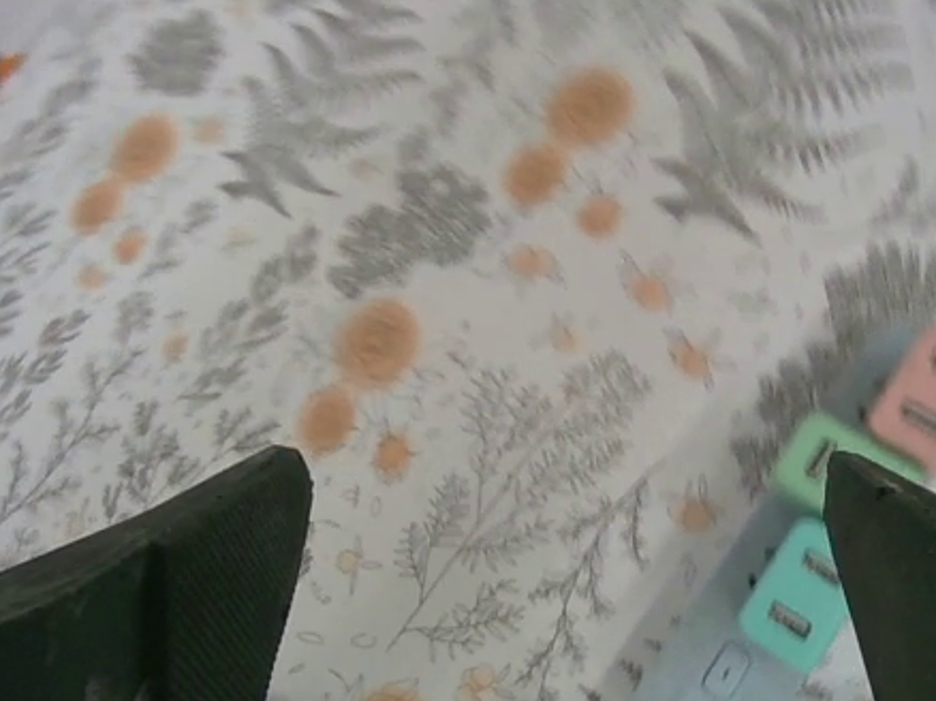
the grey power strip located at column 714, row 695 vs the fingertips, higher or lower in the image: Lower.
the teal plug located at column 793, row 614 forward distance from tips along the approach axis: 0.02 m.
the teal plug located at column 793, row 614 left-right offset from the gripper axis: Right by 0.07 m.
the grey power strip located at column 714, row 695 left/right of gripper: Right.
